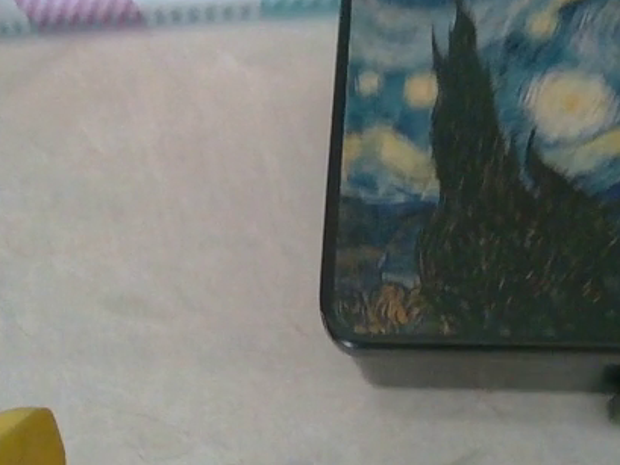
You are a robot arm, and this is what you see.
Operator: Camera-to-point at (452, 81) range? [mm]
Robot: 222
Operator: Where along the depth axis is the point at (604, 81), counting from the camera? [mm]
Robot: 210
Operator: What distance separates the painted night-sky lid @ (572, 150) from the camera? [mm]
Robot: 202
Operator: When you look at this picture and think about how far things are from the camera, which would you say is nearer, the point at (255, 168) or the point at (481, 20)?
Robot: point at (481, 20)
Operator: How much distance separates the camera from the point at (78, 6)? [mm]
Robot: 404
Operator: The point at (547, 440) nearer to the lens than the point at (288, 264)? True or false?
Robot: True.
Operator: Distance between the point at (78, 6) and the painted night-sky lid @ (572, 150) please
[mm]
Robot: 344
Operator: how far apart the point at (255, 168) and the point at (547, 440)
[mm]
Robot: 195
